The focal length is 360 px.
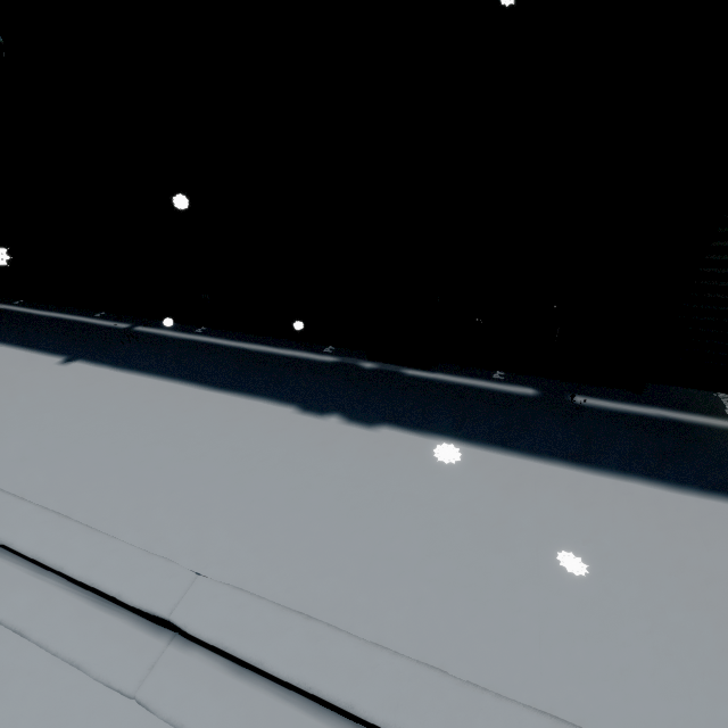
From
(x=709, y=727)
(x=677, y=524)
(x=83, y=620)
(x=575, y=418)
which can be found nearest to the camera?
(x=709, y=727)

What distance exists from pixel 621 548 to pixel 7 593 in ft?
16.6

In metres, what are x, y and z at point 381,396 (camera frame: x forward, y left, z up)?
(4.71, -0.23, -0.42)

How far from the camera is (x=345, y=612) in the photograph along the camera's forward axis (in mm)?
2637

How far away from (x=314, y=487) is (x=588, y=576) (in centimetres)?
237

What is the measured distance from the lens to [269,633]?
2512 mm

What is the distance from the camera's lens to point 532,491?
11.2 ft

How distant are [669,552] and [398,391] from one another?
9.69ft

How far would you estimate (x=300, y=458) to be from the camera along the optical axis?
153 inches

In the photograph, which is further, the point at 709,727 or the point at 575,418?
the point at 575,418

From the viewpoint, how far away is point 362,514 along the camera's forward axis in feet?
10.8

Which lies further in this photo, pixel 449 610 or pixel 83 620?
pixel 83 620

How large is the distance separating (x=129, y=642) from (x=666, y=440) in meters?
5.24

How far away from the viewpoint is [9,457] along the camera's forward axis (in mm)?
4094

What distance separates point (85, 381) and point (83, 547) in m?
3.09

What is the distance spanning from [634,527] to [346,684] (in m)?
2.60

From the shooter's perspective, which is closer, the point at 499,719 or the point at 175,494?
the point at 499,719

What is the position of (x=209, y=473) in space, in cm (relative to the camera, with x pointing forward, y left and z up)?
(377, 160, -114)

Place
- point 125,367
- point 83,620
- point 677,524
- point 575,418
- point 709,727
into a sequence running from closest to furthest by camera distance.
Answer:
point 709,727, point 83,620, point 677,524, point 575,418, point 125,367

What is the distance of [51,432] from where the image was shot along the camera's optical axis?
4418mm

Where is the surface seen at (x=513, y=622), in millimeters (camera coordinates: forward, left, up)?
(2523, -1037, -1794)

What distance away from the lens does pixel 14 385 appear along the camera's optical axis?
17.5ft

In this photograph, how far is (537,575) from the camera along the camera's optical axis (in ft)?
9.16
